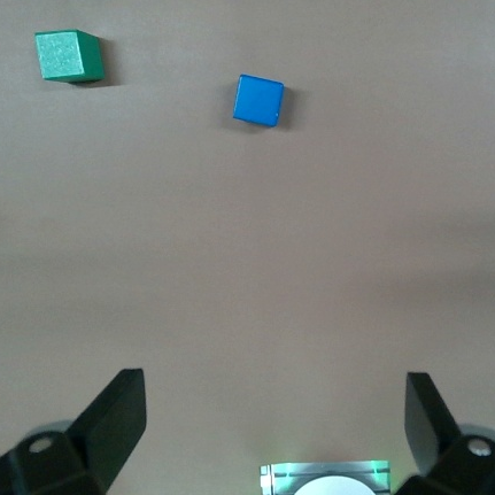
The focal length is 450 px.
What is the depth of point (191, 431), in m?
0.652
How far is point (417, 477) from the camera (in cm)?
8.7
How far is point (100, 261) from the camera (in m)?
0.592
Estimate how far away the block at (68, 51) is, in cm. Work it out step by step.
Physical size ~ 5.4 cm
Endpoints: (67, 30), (71, 81)
Apparent size = sqrt((71 - 67)**2 + (81 - 30)**2) = 51 px
Distance from the camera = focal length * physical size / apparent size = 450 * 5.4 / 51 = 47.6 cm
